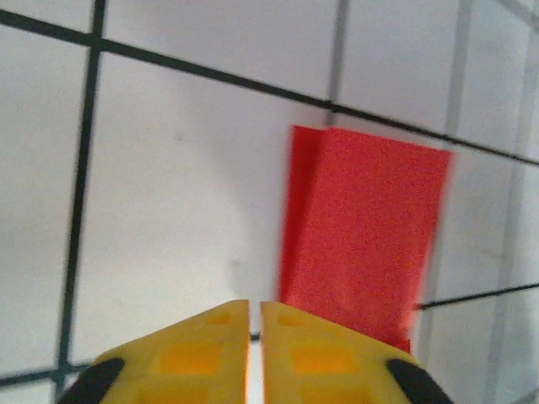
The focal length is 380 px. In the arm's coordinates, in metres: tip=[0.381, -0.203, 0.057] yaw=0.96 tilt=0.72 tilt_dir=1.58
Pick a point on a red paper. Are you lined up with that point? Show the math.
Red paper: pixel (362, 207)
Spot straight below the gripper: (175, 272)
Error right in the picture ≈ 0.097 m
Error up in the picture ≈ 0.015 m
Picture right, in the arm's axes = (cos(yaw), sin(yaw)) = (cos(0.96), sin(0.96)) = (0.574, 0.819)
Picture up, in the arm's axes = (-sin(yaw), cos(yaw)) = (-0.819, 0.574)
Move = error right × picture right + error up × picture up = 0.097 × (0.574, 0.819) + 0.015 × (-0.819, 0.574) = (0.043, 0.088) m
Goal = tip + move = (0.381, -0.203) + (0.043, 0.088) = (0.424, -0.115) m
Length of the move = √(0.043² + 0.088²) = 0.098 m
Lined up (within 0.02 m)? 0.098 ≥ 0.02, so no
